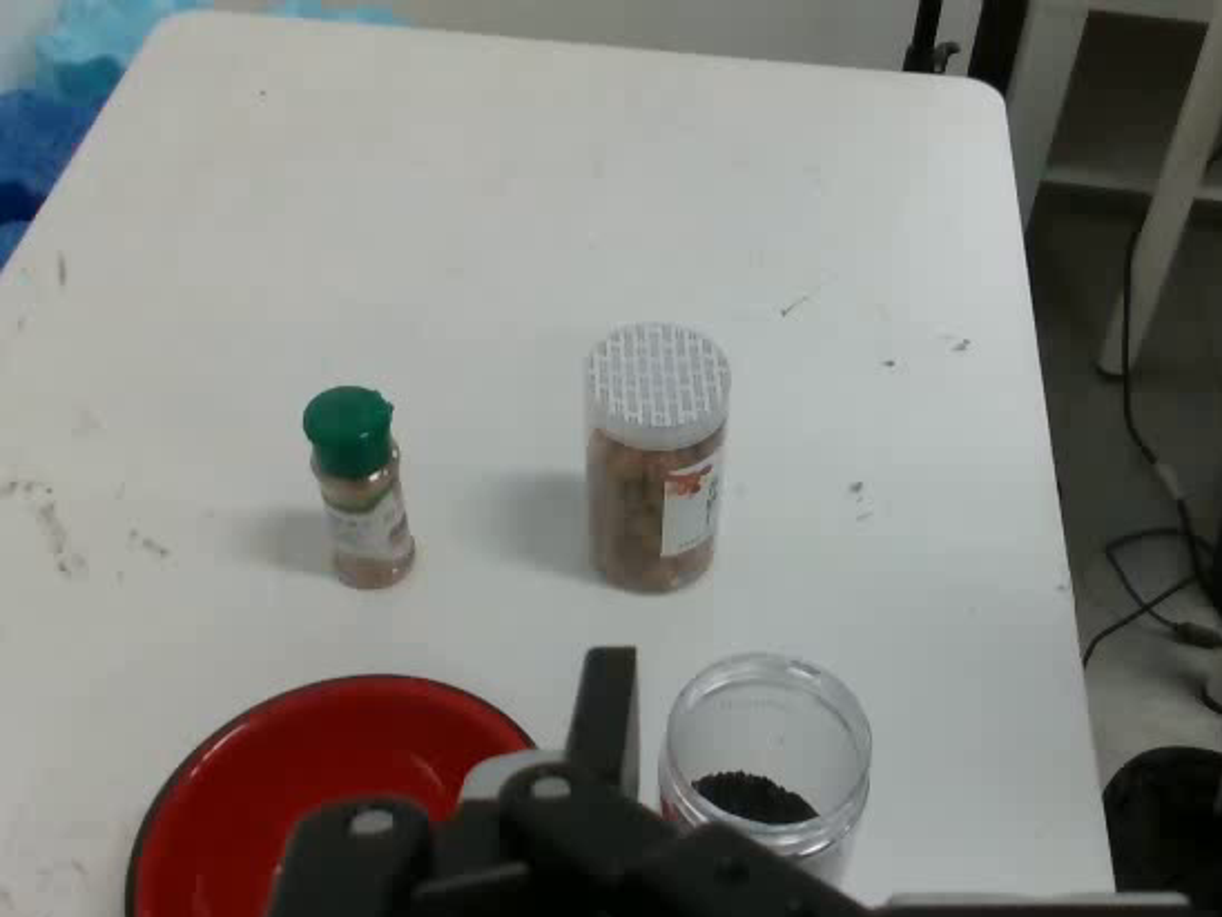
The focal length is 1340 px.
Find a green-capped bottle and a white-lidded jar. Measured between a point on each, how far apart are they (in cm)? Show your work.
Green-capped bottle: at (357, 485), depth ≈ 58.9 cm
White-lidded jar: at (658, 458), depth ≈ 57.9 cm
Offset in the image plane ≈ 13.2 cm
Depth offset = 58.9 - 57.9 = 1.0 cm
Straight-line distance = √(offset in the image plane² + depth offset²) = √(13.2² + 1.0²) = 13.2 cm
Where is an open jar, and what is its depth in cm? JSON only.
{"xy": [763, 777], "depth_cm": 40.6}
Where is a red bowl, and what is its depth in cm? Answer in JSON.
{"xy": [266, 826], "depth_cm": 53.5}
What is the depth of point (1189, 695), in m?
1.266
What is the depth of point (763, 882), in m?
0.113
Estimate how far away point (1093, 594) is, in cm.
133.8
